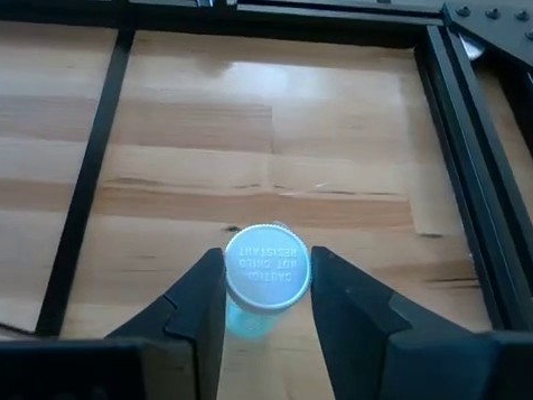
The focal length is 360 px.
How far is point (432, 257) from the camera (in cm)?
18.4
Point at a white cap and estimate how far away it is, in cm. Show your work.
Location: (267, 251)
Edges: (268, 224), (268, 313)
Size in pixels = 313 - 224 = 89 px
Physical size ~ 2.6 cm
Distance = focal length * physical size / size in pixels = 360 * 2.6 / 89 = 10.5 cm
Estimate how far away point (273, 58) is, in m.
0.248
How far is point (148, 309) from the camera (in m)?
0.068
